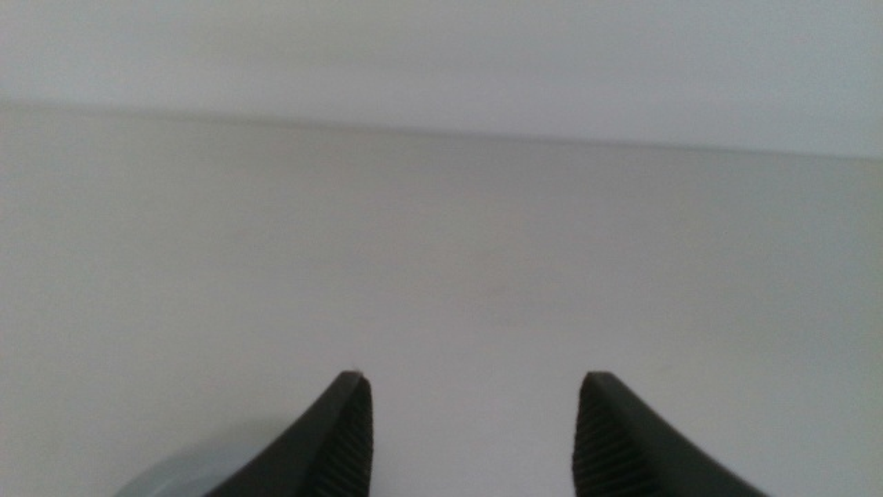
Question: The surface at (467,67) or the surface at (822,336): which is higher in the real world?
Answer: the surface at (467,67)

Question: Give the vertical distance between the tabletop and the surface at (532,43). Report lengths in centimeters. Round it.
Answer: 11 centimeters

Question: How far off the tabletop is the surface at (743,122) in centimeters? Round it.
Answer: 3 centimeters

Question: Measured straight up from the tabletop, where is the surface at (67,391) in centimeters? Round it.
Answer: 0 centimeters

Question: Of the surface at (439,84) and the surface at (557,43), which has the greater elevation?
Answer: the surface at (557,43)

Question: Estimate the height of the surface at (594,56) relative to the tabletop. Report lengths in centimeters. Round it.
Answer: 9 centimeters

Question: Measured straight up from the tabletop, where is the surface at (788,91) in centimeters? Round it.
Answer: 6 centimeters

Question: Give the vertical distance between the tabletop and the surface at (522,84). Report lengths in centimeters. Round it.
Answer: 7 centimeters

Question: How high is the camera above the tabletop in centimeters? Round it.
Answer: 42 centimeters

